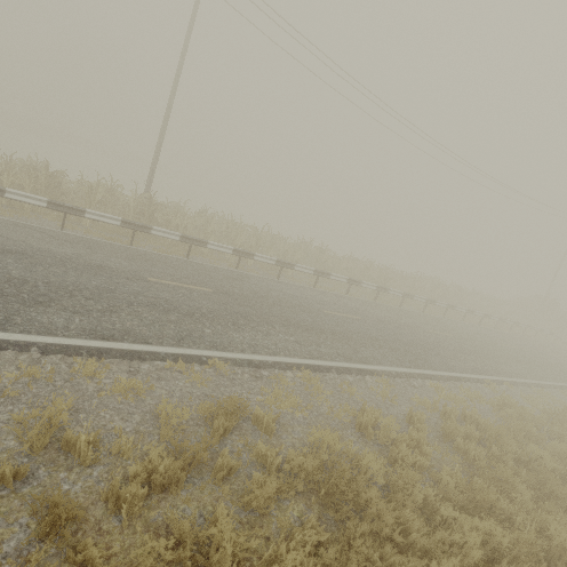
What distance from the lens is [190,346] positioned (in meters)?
7.39

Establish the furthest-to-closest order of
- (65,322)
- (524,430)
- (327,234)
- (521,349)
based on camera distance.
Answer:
1. (327,234)
2. (521,349)
3. (524,430)
4. (65,322)

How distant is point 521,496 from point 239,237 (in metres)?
13.5

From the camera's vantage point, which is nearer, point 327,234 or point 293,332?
point 293,332

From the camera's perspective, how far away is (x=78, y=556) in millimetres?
3283

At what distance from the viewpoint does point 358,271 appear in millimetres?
23465

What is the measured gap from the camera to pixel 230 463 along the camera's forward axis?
4.66m

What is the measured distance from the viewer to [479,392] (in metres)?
10.3

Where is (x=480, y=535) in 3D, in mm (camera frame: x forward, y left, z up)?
(4722, -2688, -3432)

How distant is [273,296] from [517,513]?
28.7ft

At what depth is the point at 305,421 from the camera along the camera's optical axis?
6.45 meters

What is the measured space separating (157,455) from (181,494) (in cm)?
54

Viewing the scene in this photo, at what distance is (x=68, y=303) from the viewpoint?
7.38 meters

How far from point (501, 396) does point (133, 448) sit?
10.1 m

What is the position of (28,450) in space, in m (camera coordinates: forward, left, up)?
(4.02, 2.61, -1.73)

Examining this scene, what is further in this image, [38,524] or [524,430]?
[524,430]

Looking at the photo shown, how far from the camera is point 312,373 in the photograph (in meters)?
8.32

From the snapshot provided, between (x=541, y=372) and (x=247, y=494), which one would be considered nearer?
(x=247, y=494)

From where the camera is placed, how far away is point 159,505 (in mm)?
4070

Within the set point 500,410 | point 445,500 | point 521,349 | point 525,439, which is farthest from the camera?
point 521,349

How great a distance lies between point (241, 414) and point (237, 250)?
10.1 metres
